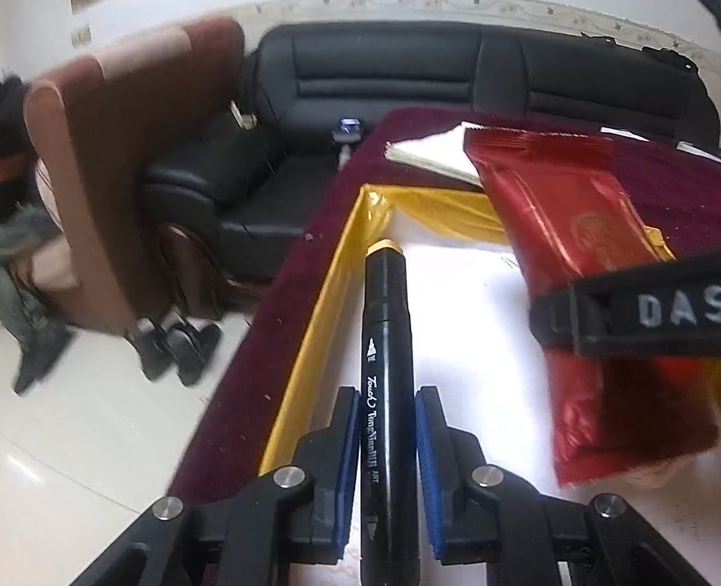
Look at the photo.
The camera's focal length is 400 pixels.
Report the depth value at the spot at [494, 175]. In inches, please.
Roughly 6.7 in.
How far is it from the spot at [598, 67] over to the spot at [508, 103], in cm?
Roughly 39.5 cm in a straight line.
